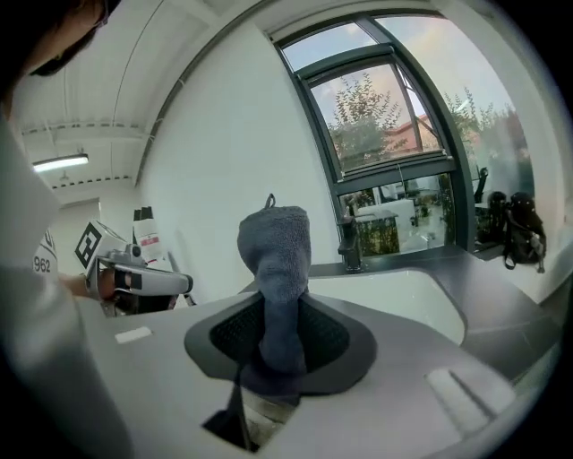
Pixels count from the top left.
Distance of the cloth at x=276, y=268 from the lens?
Looks like 9 centimeters.
Distance of the faucet at x=350, y=238 from the lens?
Looks like 41 centimeters.
Distance of point x=285, y=273 from the lens?
Looks like 9 centimeters.
Distance of point x=340, y=110 from the lens?
Looks like 67 centimeters.
Distance of point x=220, y=254 from the lens?
Looks like 94 centimeters.
Distance of point x=347, y=111 from the lens?
Looks like 65 centimeters.
What's the distance to point x=291, y=264 from the camera position?
That's 9 centimeters.
